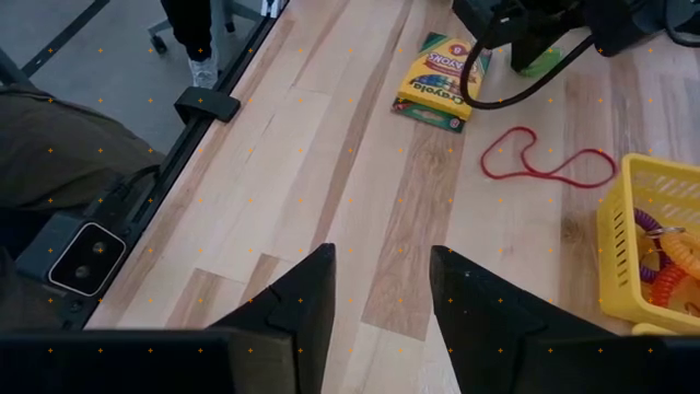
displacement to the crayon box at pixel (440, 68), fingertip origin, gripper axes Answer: Right by 7.9 cm; up by 5.3 cm; forward by 28.2 cm
